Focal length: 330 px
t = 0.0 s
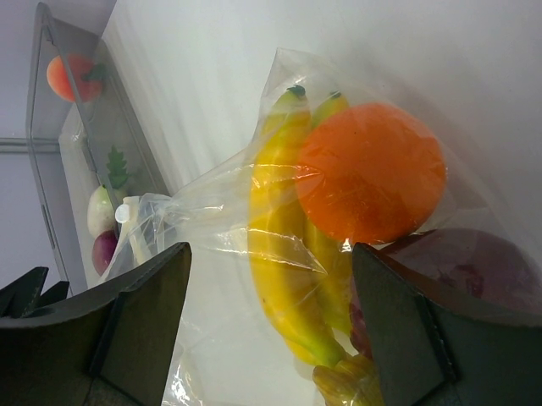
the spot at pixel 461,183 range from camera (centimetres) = 19.1
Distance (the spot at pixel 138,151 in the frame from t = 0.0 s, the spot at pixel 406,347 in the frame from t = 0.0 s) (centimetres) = 47.2
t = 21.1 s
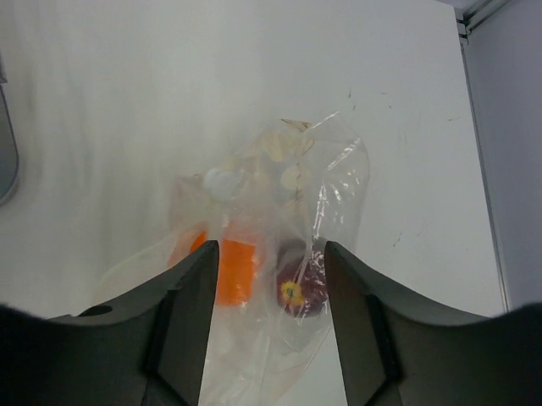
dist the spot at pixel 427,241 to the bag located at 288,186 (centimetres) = 21.3
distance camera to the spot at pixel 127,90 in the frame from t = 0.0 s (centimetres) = 50.5
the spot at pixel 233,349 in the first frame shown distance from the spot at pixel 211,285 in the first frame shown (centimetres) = 7.6
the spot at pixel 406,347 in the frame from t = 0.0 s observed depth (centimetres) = 9.0
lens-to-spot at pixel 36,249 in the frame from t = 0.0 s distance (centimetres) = 76.2
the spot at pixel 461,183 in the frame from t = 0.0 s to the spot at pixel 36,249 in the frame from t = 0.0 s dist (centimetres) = 88.2
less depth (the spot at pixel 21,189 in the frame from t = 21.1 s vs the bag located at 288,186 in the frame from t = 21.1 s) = spot at pixel 21,189 in the frame from t = 21.1 s
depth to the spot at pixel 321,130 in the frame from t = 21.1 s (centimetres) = 42.5
